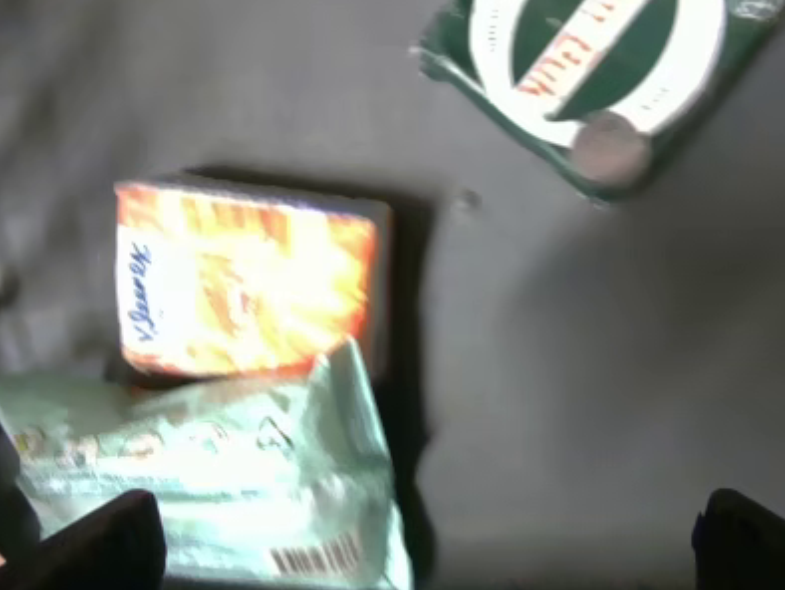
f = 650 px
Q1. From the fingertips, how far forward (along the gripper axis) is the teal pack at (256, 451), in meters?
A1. Still 0.064 m.

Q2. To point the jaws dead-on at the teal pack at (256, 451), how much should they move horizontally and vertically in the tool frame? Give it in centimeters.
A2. Move 4.3 cm left and 3.8 cm down.

